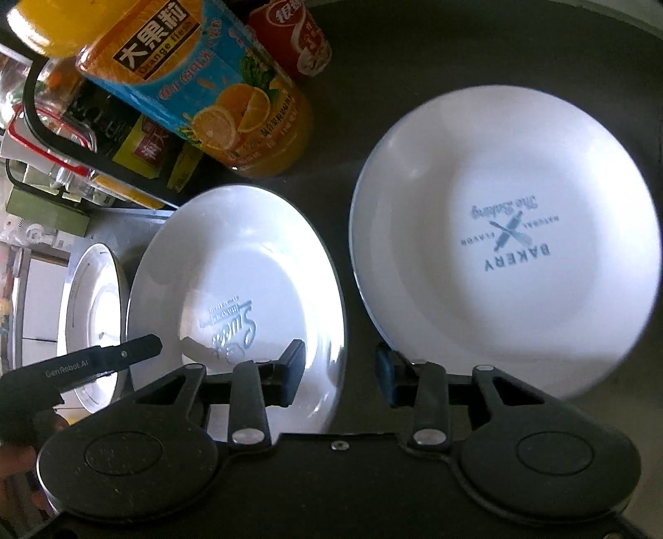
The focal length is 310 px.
The surface at (478, 68) is how far from the camera?
about 18.0 centimetres
Of the surface at (265, 338) and the surface at (124, 290), which one is farther from the camera?
the surface at (124, 290)
I need the actual distance from the surface at (470, 31) to the surface at (478, 68), not the on-screen one.
about 5.2 centimetres
whats closer to the camera the surface at (470, 31) or the surface at (581, 348)
the surface at (581, 348)
